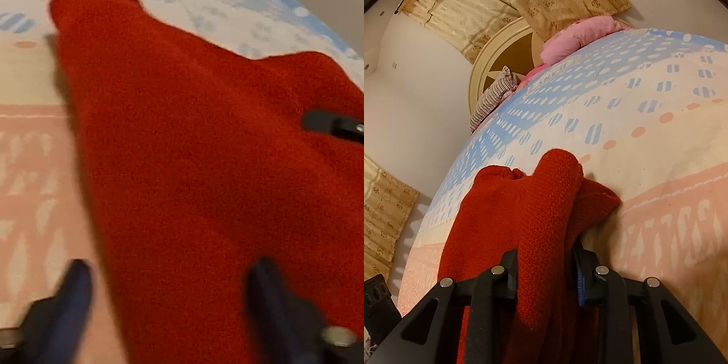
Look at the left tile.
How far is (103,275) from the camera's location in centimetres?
13.8

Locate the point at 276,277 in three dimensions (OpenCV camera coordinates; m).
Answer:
(0.027, 0.028, 0.102)

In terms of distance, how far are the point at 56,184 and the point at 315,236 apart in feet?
0.356

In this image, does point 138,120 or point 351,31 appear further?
point 351,31

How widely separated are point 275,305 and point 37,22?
9.71 inches

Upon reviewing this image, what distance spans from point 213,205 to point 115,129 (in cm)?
5.3

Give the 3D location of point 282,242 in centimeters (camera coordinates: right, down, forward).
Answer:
(3.4, 2.0, 11.9)

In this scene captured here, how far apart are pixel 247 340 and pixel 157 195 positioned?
0.061 meters

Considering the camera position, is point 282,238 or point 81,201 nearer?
point 282,238

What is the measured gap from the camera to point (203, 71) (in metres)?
0.157

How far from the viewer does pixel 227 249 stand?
0.120 m

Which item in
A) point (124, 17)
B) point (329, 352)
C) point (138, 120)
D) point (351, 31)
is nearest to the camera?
point (329, 352)

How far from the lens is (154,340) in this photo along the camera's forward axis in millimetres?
112

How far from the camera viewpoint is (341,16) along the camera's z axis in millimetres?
1448

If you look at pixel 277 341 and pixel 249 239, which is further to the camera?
pixel 249 239

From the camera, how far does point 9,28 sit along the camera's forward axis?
0.221 metres

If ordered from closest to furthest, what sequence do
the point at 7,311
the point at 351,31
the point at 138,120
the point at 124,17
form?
1. the point at 7,311
2. the point at 138,120
3. the point at 124,17
4. the point at 351,31

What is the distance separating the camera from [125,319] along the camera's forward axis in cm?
12.4

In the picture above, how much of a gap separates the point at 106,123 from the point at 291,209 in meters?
0.083

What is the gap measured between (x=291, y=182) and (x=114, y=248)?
6.8 centimetres

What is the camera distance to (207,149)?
134 mm

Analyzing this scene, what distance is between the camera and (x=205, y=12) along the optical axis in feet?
1.244

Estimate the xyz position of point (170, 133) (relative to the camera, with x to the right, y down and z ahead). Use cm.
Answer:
(-0.4, -1.9, 14.0)
